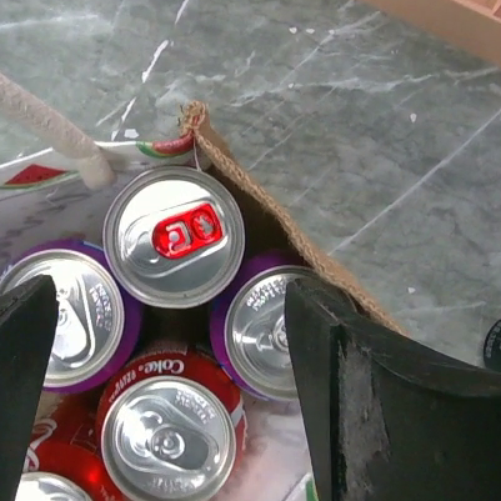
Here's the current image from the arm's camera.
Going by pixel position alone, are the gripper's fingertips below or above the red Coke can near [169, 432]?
Above.

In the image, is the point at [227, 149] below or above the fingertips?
Above.

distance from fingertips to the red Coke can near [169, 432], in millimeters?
78 mm.

